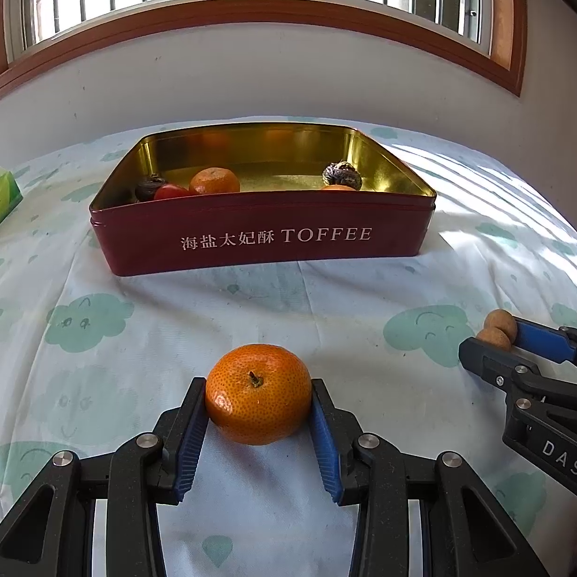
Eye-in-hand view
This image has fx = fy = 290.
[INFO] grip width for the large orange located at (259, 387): 3.9 centimeters
